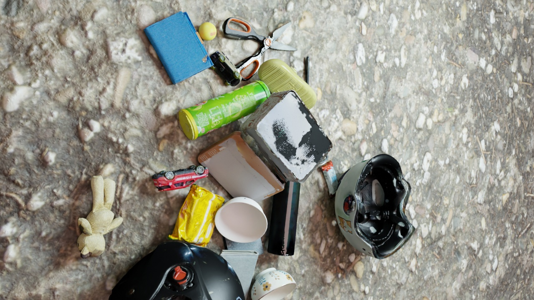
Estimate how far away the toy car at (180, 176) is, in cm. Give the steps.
Endpoints: (153, 182), (208, 172)
True size ≈ 12.2 cm
Apparent size = √((208 − 153)² + (182 − 172)²) = 56 px
Focal length ≈ 380 px
Depth = focal length × true size ÷ apparent size = 380 × 12.2 ÷ 56 = 82.8 cm
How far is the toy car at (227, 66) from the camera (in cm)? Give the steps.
Endpoints: (212, 53), (238, 84)
True size ≈ 9.3 cm
Apparent size = √((238 − 212)² + (84 − 53)²) = 40 px
Depth = focal length × true size ÷ apparent size = 380 × 9.3 ÷ 40 = 88.4 cm
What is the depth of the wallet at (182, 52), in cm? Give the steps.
Endpoints: (164, 18), (194, 75)
True size ≈ 14.0 cm
Apparent size = √((194 − 164)² + (75 − 18)²) = 64 px
Depth = focal length × true size ÷ apparent size = 380 × 14.0 ÷ 64 = 83.1 cm
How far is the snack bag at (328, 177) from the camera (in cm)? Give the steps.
Endpoints: (324, 162), (335, 193)
True size ≈ 9.1 cm
Apparent size = √((335 − 324)² + (193 − 162)²) = 33 px
Depth = focal length × true size ÷ apparent size = 380 × 9.1 ÷ 33 = 104.8 cm
